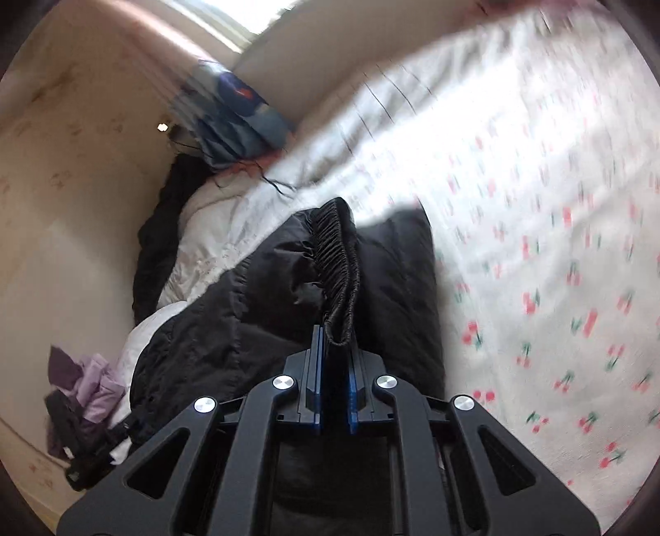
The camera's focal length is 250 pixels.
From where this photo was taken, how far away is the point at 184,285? Depth: 73 centimeters.
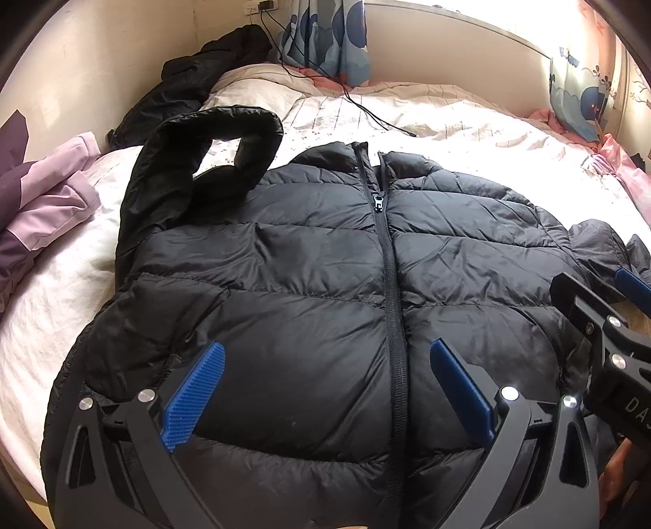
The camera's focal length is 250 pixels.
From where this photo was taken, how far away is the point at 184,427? Depth: 7 centimeters.
